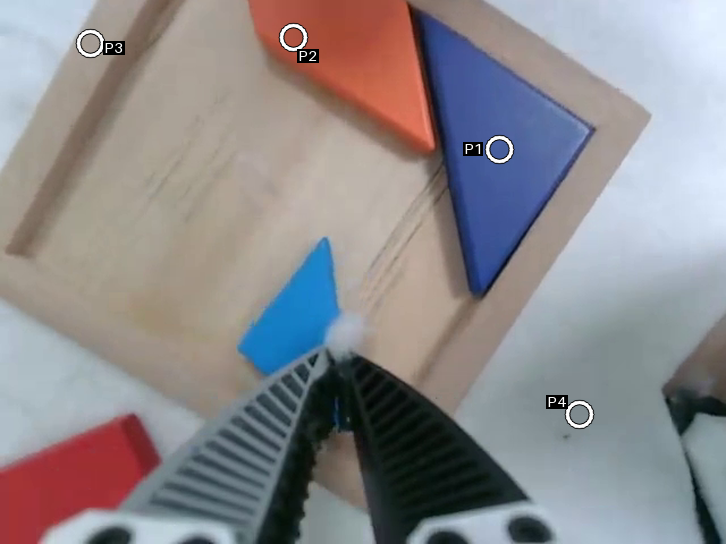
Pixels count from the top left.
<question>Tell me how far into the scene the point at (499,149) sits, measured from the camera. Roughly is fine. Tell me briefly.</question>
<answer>Close to 12 centimeters.</answer>
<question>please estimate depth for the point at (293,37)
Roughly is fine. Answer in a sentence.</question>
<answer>The camera is 12 centimeters from the point at (293,37).</answer>
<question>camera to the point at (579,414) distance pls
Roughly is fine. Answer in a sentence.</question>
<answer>I'd estimate 13 centimeters.</answer>
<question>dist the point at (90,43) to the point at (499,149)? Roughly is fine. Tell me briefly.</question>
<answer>~10 centimeters</answer>
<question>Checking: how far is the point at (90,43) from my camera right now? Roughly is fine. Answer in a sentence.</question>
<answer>The point at (90,43) sits about 12 centimeters away.</answer>
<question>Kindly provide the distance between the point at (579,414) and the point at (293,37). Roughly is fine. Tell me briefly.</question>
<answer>About 11 centimeters apart.</answer>
